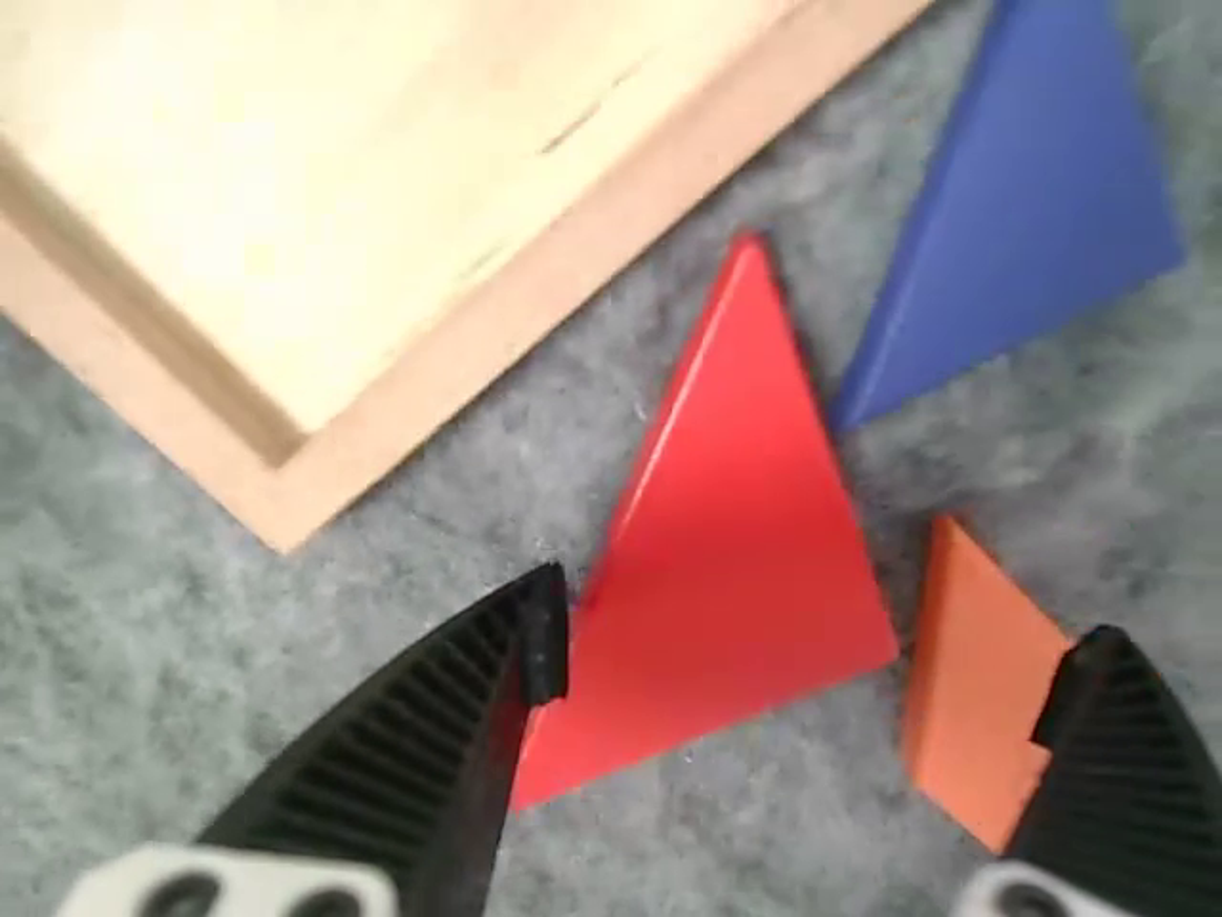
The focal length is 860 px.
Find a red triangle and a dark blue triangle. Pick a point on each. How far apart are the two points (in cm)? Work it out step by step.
Red triangle: at (736, 554), depth ≈ 12.4 cm
Dark blue triangle: at (1032, 213), depth ≈ 11.0 cm
Offset in the image plane ≈ 5.7 cm
Depth offset = 12.4 - 11.0 = 1.4 cm
Total distance = √(offset in the image plane² + depth offset²) = √(5.7² + 1.4²) = 5.9 cm
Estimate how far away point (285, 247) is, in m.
0.113
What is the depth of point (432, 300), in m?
0.116
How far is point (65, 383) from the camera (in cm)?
12.1
